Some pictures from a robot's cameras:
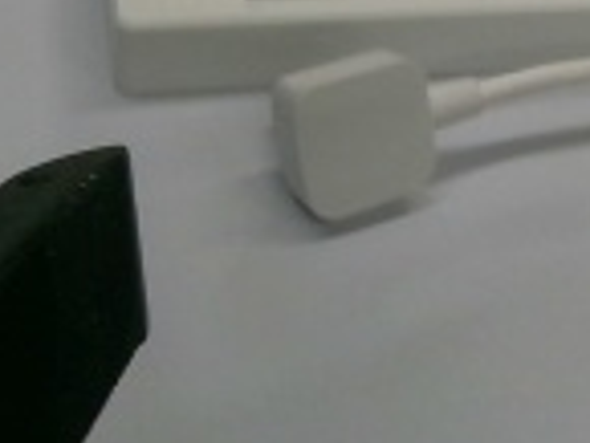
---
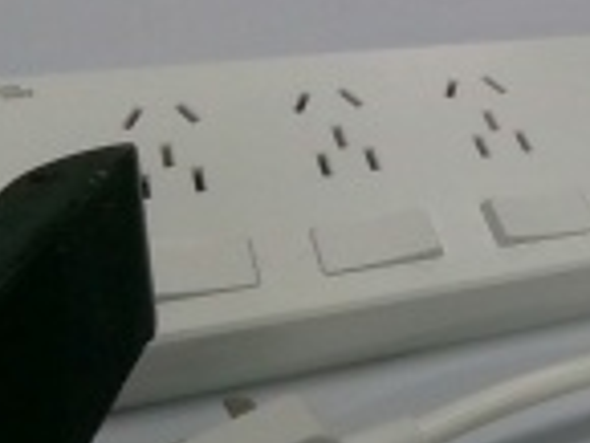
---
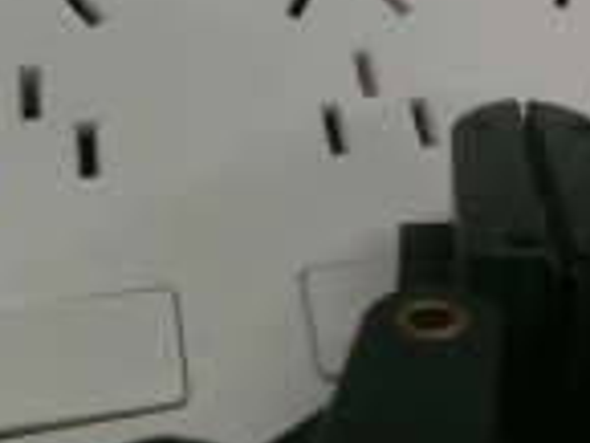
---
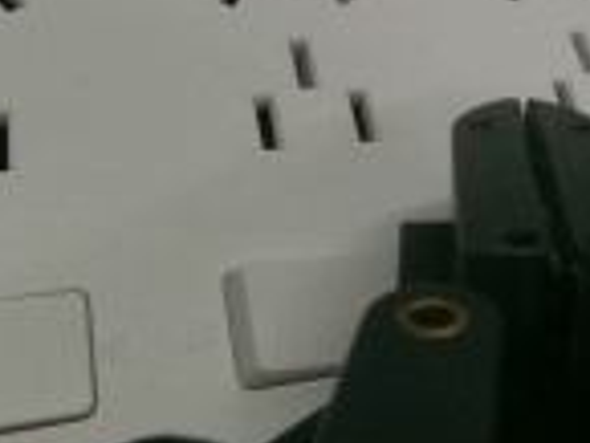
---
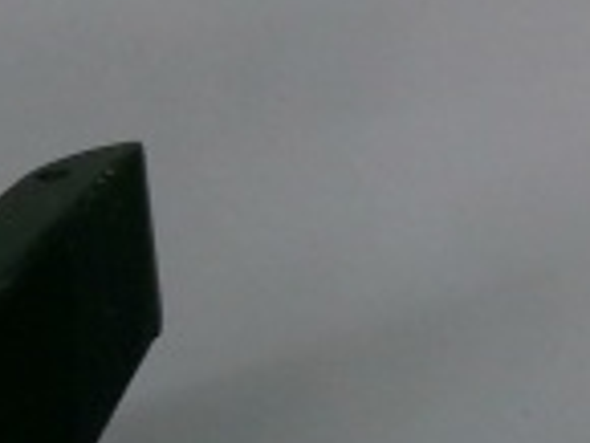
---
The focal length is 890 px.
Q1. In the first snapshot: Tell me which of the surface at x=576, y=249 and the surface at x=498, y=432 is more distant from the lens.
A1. The surface at x=576, y=249.

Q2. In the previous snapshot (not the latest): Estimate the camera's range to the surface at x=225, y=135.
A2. 112 millimetres.

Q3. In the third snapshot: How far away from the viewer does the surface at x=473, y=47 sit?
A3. 129 millimetres.

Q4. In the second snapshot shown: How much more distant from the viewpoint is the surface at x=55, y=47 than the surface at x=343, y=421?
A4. 75 millimetres.

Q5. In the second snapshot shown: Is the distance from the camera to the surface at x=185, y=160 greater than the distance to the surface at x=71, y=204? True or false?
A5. True.

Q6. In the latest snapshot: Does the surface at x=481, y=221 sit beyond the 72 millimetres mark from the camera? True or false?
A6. True.

